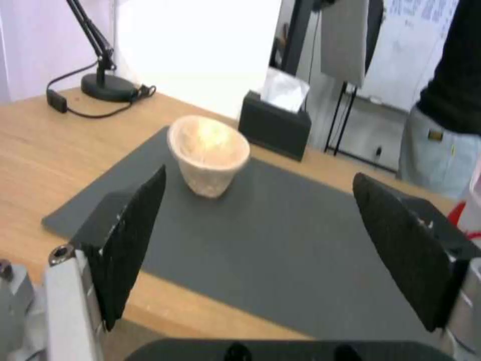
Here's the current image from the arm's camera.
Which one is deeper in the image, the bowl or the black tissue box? the black tissue box
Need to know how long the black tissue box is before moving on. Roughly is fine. 193 millimetres
